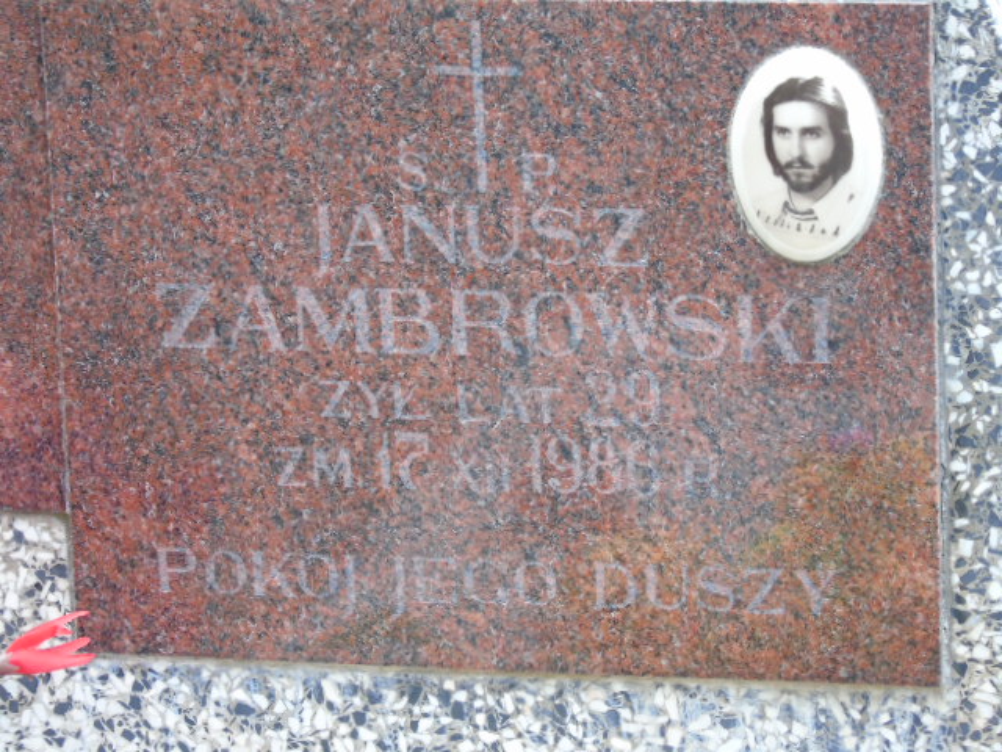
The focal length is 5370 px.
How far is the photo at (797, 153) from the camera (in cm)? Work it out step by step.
Edge pixels: (805, 45), (805, 263)
True size ≈ 12.3 cm
Size in pixels = 263 - 45 = 218 px
Distance = focal length × true size / size in pixels = 5370 × 12.3 / 218 = 303.0 cm
